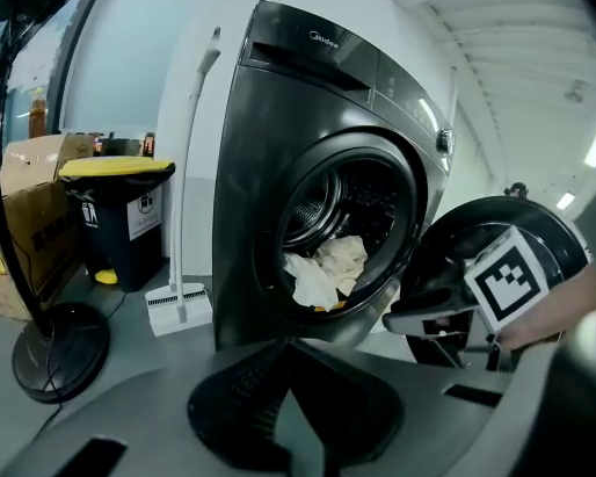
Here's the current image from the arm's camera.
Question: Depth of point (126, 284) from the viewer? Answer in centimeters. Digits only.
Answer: 55.0

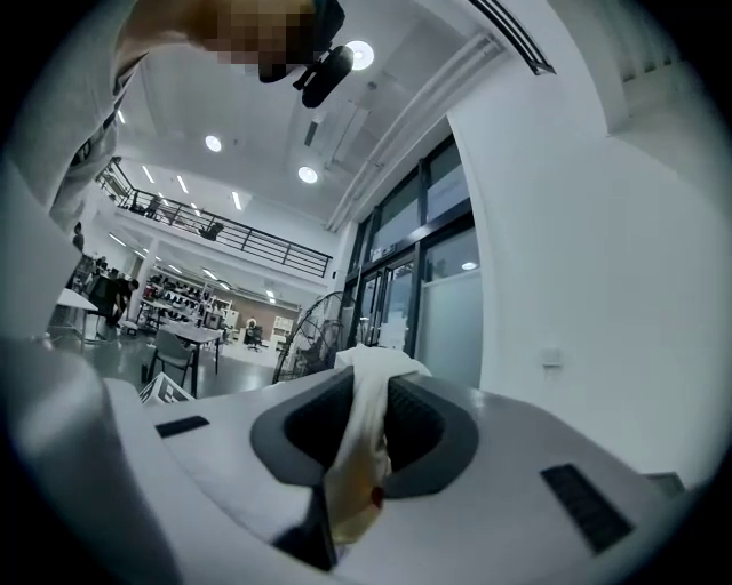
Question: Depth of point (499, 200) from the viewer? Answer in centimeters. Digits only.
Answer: 100.4

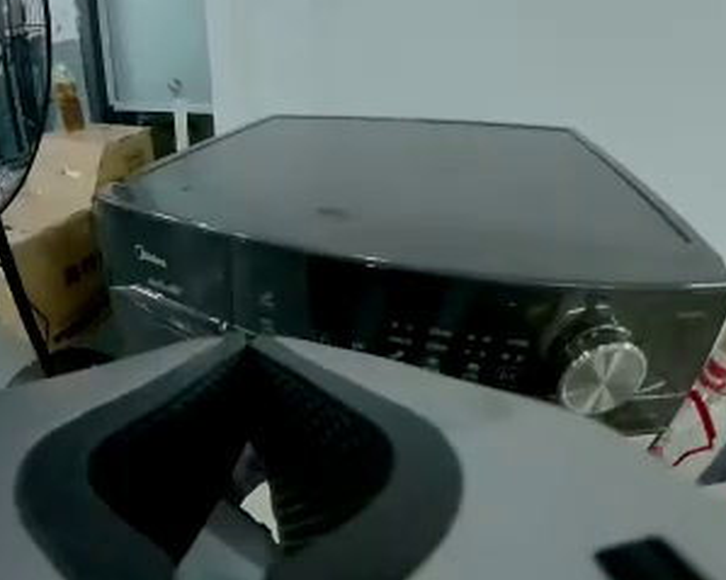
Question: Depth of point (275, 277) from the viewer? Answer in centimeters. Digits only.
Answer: 28.4

